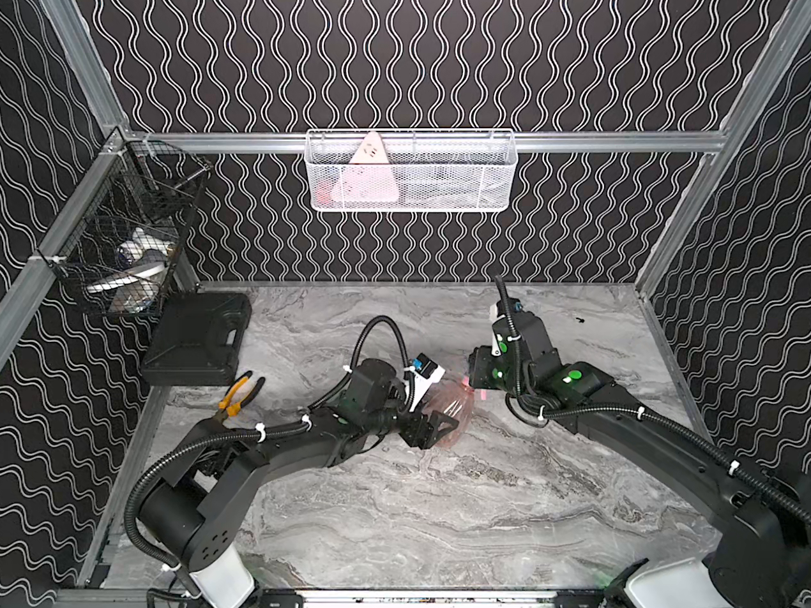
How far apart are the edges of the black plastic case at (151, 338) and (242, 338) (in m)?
0.194
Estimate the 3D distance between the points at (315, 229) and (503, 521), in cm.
76.1
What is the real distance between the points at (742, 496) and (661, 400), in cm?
63.5
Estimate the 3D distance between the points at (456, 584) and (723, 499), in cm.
48.4
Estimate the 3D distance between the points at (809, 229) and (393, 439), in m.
0.789
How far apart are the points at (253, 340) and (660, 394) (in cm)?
92.0
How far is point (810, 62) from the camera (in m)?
0.772
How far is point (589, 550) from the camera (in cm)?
83.1
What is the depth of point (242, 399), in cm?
100.6
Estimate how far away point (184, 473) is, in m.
0.485
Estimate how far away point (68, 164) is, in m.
0.815
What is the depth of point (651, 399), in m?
1.020
